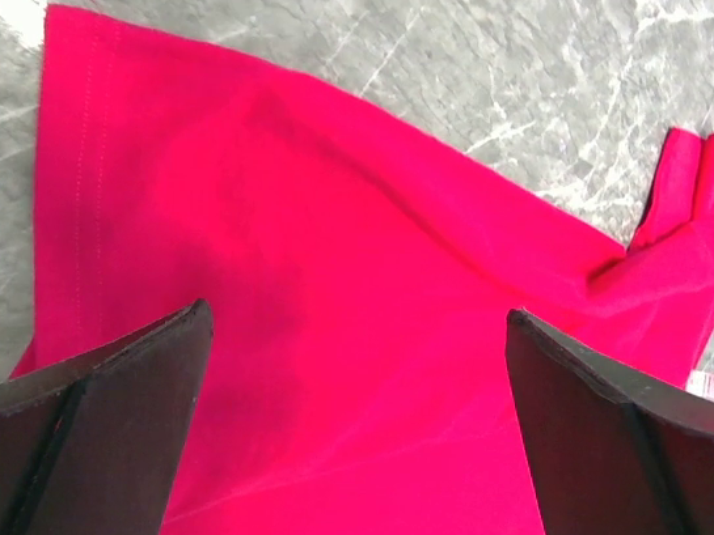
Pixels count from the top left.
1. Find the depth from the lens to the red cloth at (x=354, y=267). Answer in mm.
Approx. 265 mm.
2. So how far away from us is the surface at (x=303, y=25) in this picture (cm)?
Approx. 23 cm.
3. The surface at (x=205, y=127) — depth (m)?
Approx. 0.21 m.
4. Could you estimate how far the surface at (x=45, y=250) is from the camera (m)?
Approx. 0.19 m.
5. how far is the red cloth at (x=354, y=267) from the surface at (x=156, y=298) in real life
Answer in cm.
Approx. 10 cm.
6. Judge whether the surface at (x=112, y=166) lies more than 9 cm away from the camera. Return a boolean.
True
